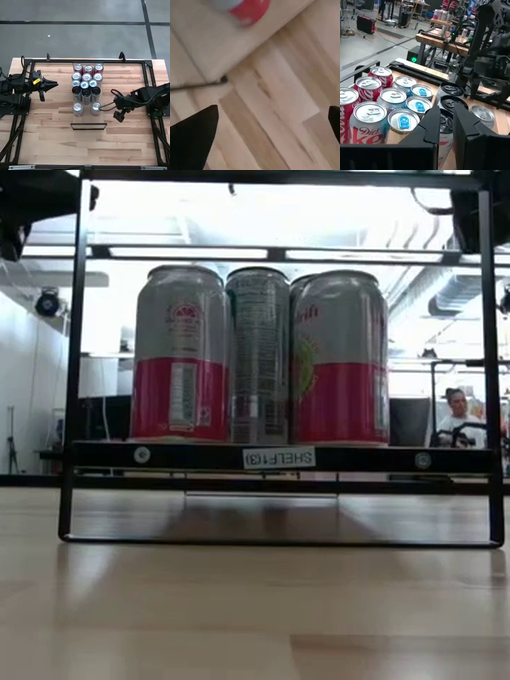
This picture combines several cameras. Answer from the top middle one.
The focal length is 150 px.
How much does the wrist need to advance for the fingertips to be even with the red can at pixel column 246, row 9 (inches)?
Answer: 2.6in
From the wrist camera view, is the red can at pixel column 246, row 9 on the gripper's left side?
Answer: yes
